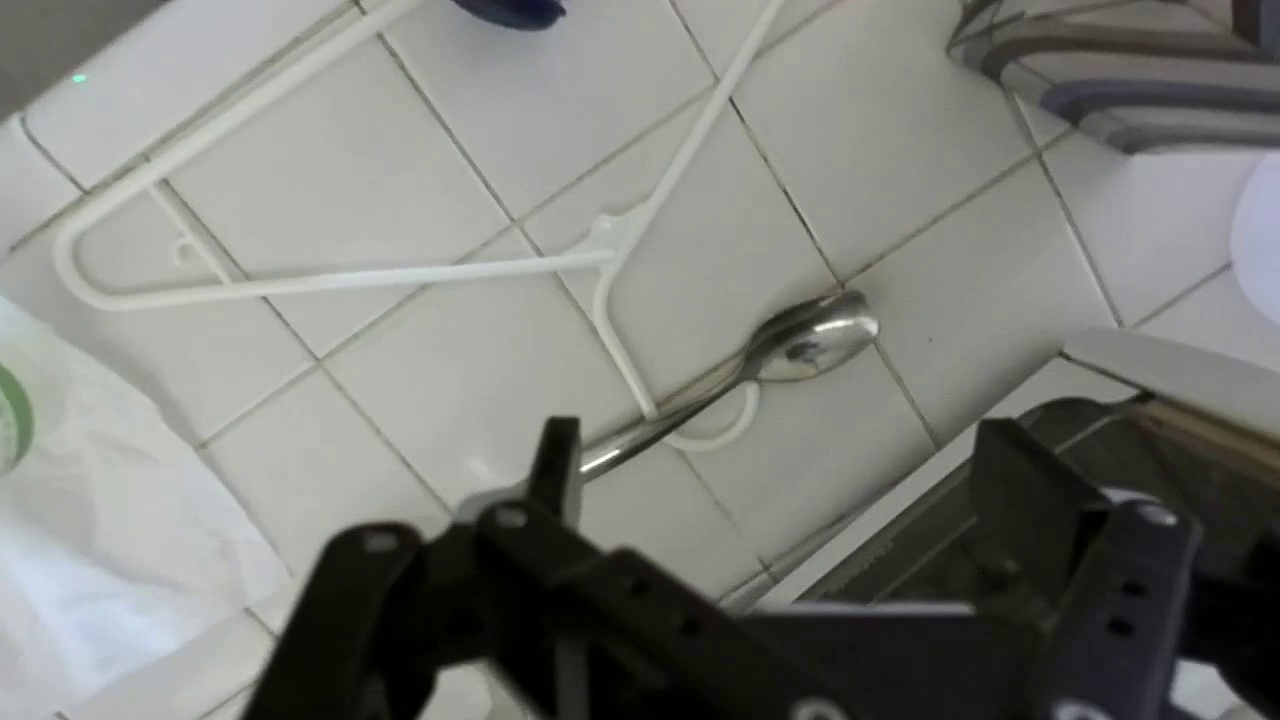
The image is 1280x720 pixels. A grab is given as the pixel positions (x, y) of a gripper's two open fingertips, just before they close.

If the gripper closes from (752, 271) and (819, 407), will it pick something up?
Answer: Yes

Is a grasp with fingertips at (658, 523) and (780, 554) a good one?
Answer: No

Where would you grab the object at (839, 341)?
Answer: [[737, 279], [823, 408]]

